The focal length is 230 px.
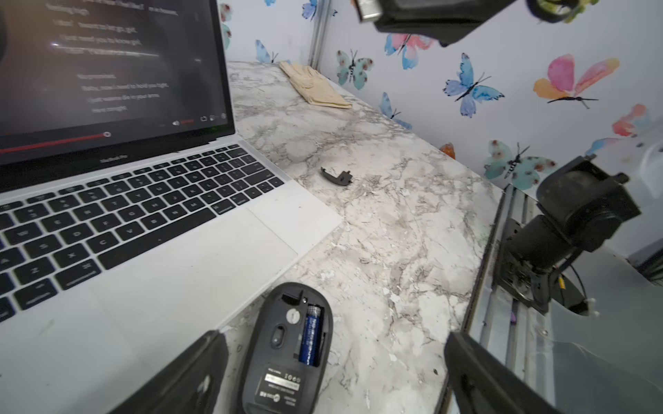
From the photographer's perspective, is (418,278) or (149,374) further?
(418,278)

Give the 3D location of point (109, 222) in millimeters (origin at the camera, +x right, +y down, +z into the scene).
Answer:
(-202, 9, 208)

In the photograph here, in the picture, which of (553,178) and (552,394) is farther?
(553,178)

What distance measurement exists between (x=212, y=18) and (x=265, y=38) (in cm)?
43.2

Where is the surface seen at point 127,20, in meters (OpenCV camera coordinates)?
(-0.203, -0.175, 0.228)

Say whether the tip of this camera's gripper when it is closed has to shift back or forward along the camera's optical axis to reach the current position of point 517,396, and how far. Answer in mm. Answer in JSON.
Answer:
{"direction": "back", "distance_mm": 31}

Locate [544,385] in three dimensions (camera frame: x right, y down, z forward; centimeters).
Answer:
(21.4, 16.6, 23.6)

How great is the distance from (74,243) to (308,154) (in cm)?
30.0

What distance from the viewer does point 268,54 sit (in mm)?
683

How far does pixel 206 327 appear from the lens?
0.580 ft

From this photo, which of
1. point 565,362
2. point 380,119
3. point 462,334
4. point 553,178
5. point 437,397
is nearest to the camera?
point 462,334

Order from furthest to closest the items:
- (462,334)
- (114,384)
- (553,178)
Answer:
(553,178)
(114,384)
(462,334)

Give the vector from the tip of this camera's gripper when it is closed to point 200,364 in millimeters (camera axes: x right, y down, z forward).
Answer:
(-47, 0, -14)

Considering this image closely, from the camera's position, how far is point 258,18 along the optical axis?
1.992ft

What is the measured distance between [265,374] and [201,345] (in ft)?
0.28

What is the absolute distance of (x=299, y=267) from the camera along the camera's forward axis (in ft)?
0.81

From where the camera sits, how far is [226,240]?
0.762ft

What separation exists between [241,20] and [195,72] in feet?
1.35

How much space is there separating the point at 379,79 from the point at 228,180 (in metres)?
0.64

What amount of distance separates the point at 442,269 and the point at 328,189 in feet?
0.63

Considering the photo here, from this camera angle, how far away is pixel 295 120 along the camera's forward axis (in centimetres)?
48.2

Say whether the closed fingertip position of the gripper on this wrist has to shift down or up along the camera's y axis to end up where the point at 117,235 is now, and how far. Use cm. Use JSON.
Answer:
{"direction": "up", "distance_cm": 3.0}

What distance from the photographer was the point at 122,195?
9.09 inches

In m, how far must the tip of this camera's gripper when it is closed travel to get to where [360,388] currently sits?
0.13

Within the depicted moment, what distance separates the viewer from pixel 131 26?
0.23 m

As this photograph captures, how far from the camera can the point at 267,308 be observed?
0.577ft

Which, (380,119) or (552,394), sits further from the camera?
(380,119)
